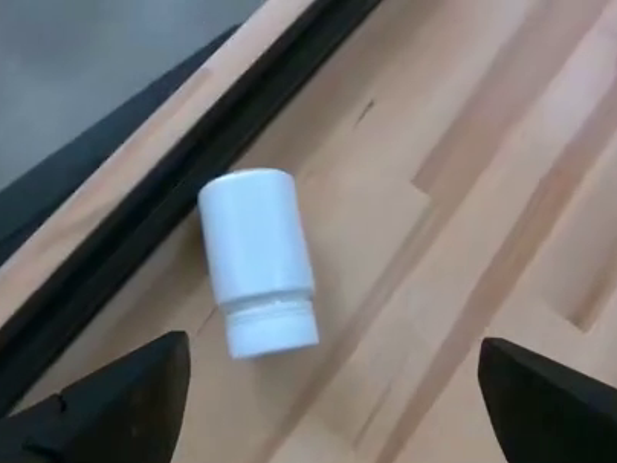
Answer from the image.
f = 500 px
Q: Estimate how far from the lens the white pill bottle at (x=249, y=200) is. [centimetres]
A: 19.1 centimetres.
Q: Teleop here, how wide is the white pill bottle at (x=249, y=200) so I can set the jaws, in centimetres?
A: 3.8 centimetres.
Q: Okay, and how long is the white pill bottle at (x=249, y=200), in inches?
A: 2.8 inches.
